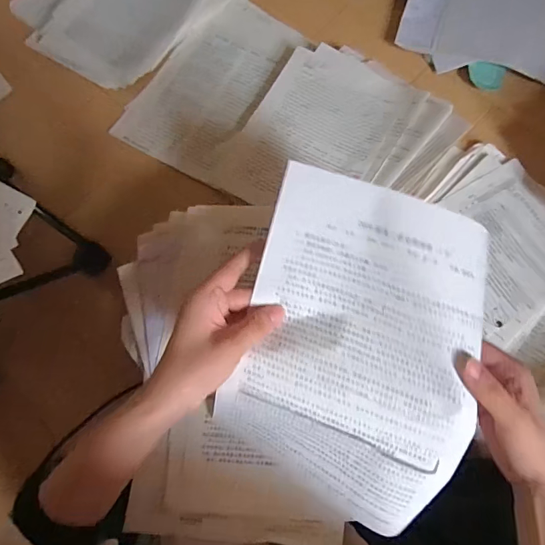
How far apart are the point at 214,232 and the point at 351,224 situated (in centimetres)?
17.3

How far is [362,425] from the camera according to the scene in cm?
30.2

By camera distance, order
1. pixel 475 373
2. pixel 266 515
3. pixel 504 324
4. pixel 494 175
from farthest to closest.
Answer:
pixel 494 175
pixel 504 324
pixel 266 515
pixel 475 373

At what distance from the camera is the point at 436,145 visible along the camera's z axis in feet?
1.796

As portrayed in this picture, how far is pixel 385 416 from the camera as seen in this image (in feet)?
0.973

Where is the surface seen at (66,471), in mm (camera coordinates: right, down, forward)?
(-143, 139, 290)

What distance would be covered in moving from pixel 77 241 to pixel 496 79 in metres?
0.674

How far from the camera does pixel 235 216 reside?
419 mm

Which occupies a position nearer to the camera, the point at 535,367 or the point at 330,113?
the point at 535,367

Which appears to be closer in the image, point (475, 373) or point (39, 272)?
point (475, 373)

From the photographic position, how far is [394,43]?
63.8cm

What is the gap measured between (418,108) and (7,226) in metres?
0.524

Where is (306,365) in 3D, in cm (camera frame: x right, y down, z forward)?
(2.6, 7.0, 30.0)

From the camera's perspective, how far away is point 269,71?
0.648 meters

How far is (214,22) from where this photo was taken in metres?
0.671

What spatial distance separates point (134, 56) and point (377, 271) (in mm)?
603

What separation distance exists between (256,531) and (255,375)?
16.0cm

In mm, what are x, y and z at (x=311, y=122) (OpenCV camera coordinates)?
(60, -226, 590)

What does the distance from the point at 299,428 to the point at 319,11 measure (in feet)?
2.236

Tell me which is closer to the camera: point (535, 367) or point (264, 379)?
point (264, 379)

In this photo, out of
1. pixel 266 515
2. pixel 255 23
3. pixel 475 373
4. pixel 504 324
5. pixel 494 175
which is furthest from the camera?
pixel 255 23

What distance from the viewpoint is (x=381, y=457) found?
0.306 m

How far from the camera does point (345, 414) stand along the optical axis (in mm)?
301
